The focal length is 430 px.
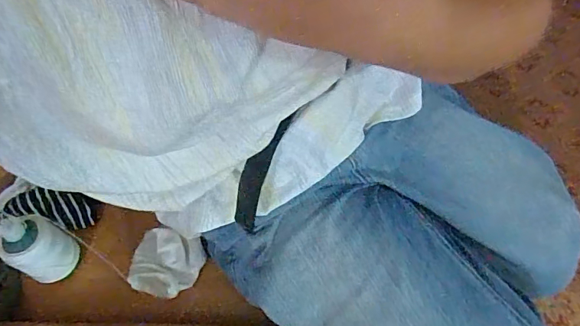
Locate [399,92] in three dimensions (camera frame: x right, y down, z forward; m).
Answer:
(0.124, -0.079, 0.490)

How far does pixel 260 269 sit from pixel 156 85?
28.9 cm

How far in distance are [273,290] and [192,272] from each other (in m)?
0.146

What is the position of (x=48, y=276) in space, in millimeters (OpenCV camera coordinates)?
(-314, 148, 561)

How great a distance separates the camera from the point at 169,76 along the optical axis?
0.825ft

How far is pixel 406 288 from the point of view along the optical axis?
45.3 centimetres

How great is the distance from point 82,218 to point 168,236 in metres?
0.150

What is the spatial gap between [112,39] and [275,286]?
0.318 metres

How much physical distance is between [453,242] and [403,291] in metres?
0.101

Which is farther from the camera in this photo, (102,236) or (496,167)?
(102,236)

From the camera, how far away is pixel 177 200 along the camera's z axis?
0.420 meters

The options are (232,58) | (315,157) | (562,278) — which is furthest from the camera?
(562,278)

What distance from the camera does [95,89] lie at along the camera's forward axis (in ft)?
0.848

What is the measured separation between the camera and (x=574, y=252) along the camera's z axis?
1.821 ft

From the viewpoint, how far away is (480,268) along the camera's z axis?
494 millimetres

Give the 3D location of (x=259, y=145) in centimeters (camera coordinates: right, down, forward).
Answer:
(-2.8, -1.6, 39.6)

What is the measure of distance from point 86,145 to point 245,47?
163 millimetres

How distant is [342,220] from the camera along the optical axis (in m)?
0.483

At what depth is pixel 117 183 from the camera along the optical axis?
14.57 inches

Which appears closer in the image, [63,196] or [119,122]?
[119,122]

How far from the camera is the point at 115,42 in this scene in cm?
24.3

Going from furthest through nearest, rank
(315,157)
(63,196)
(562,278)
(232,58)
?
1. (63,196)
2. (562,278)
3. (315,157)
4. (232,58)

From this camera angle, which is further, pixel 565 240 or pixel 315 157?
pixel 565 240
